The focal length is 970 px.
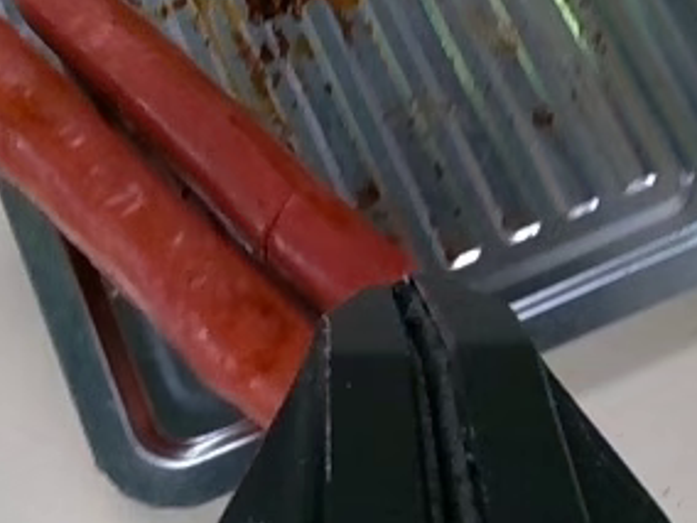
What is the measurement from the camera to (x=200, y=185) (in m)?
0.165

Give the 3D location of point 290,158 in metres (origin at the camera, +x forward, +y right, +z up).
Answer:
(0.169, -0.010, 0.018)

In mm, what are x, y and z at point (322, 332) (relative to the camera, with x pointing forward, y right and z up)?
(79, -2, -6)

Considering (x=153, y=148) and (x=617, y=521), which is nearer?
(x=617, y=521)

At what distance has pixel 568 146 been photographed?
0.180 metres

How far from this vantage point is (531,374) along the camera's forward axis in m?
0.074

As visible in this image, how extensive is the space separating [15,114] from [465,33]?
85 mm

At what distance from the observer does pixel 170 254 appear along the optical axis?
0.505 feet

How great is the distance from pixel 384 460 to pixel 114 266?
0.330ft

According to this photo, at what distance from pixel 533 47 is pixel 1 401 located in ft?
0.392

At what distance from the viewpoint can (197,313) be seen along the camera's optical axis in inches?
5.96

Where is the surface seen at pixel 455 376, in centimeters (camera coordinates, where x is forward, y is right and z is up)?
(7.4, 0.8, -0.9)

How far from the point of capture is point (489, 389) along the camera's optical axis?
0.072 meters

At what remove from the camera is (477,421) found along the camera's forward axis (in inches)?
2.73

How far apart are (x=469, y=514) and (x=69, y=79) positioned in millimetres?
132

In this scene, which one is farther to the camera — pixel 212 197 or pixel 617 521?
pixel 212 197

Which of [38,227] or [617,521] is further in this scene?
[38,227]

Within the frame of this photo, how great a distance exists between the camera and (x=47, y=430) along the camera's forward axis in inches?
6.88

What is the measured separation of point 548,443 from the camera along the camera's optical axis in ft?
0.225

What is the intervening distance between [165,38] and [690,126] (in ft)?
0.321
